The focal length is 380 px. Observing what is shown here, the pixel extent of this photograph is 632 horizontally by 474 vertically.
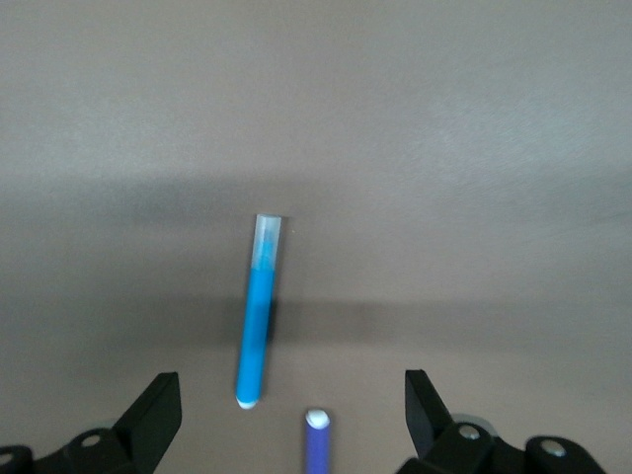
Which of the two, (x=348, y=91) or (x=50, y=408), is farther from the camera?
(x=50, y=408)

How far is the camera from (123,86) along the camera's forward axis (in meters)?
0.237

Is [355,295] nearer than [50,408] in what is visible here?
Yes

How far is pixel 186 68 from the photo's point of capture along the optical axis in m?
0.233

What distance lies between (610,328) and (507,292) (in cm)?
7.2

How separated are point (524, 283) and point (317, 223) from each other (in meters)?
0.139

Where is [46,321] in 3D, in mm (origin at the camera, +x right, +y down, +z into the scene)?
(-189, 58, 264)

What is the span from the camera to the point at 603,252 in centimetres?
23.8

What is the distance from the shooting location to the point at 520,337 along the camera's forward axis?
0.249 meters

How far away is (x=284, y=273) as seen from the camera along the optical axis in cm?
25.0

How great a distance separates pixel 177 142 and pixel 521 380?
274 millimetres

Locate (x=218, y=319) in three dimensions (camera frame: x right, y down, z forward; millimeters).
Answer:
(-67, 54, 256)

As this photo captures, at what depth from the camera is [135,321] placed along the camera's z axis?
260 mm

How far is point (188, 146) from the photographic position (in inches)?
9.46

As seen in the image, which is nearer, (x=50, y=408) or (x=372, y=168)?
(x=372, y=168)

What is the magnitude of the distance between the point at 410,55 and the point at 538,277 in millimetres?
160

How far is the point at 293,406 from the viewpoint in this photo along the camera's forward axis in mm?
265

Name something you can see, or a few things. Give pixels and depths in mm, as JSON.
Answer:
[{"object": "blue marker", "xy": [258, 316], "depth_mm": 242}]
